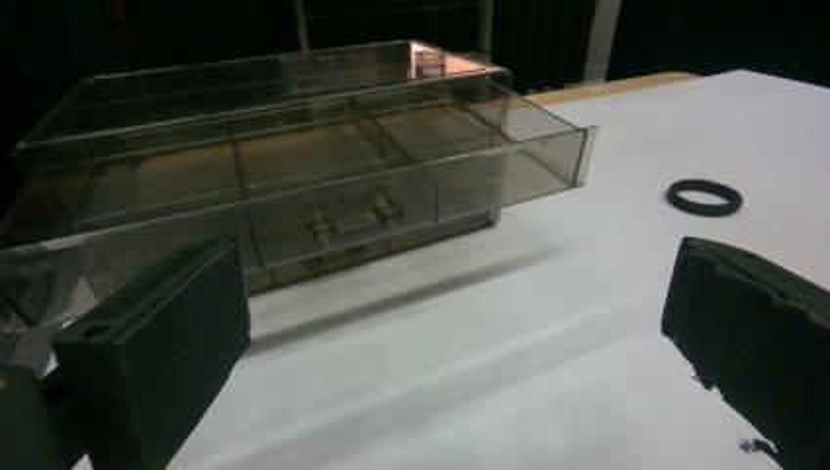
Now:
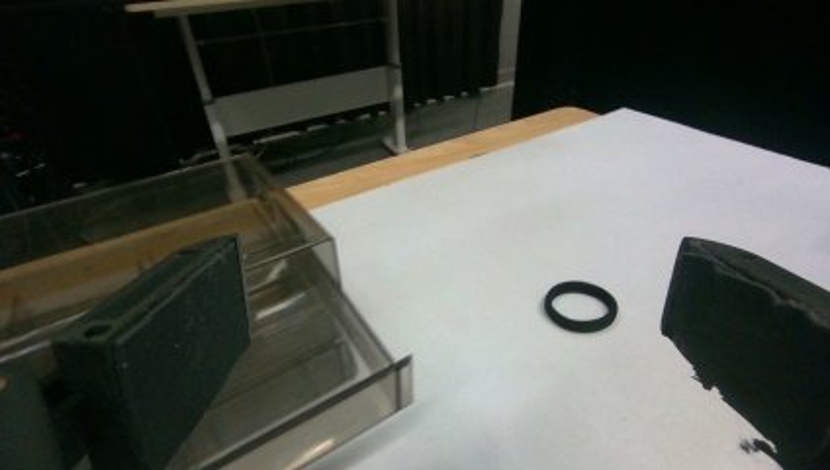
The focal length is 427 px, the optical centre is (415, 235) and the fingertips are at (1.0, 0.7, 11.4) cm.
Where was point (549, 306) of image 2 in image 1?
[673, 194]
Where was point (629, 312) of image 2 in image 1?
[753, 206]
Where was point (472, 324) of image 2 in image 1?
[597, 202]
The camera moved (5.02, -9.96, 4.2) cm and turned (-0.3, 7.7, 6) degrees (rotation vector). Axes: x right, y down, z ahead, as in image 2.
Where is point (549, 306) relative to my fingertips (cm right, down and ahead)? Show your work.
Same point in image 1: (673, 194)
Lens distortion: small
Without the rotation = (673, 194) rotated by (0.3, -7.7, -6) degrees = (595, 172)
Shift in y = 172 - 306 = -134 px
Pixels from centre = 172 - 235 = -63 px
Depth = (focal length * move down - pixels from centre * move ahead) / shift = (427 * (-9.96) - (-63) * 4.2) / (-134) = (-4252.92 - (-264.6)) / (-134) = -3988.32 / (-134) = 29.8 cm
Right of the camera = (x - centre x) * depth / focal length = (549 - 415) * 29.8 / 427 = 9.4 cm
Down from the camera = (y - centre y) * depth / focal length = (306 - 235) * 29.8 / 427 = 5.0 cm
Offset = (right, down, depth) - fingertips = (9.4, 5.0, 29.8) - (1.0, 0.7, 11.4) = (8.4, 4.3, 18.4) cm
Between the fingers? no
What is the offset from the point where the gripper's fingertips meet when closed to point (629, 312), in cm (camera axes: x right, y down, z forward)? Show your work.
Same point in image 1: (753, 206)
Lens distortion: small
Without the rotation = (753, 206) rotated by (0.3, -7.7, -6) degrees = (664, 177)
Shift in y = 177 - 312 = -135 px
Pixels from centre = 177 - 235 = -58 px
Depth = (focal length * move down - pixels from centre * move ahead) / shift = (427 * (-9.96) - (-58) * 4.2) / (-135) = (-4252.92 - (-243.6)) / (-135) = -4009.32 / (-135) = 29.7 cm
Right of the camera = (x - centre x) * depth / focal length = (629 - 415) * 29.7 / 427 = 14.9 cm
Down from the camera = (y - centre y) * depth / focal length = (312 - 235) * 29.7 / 427 = 5.4 cm
Offset = (right, down, depth) - fingertips = (14.9, 5.4, 29.7) - (1.0, 0.7, 11.4) = (13.9, 4.7, 18.3) cm
Between the fingers? no
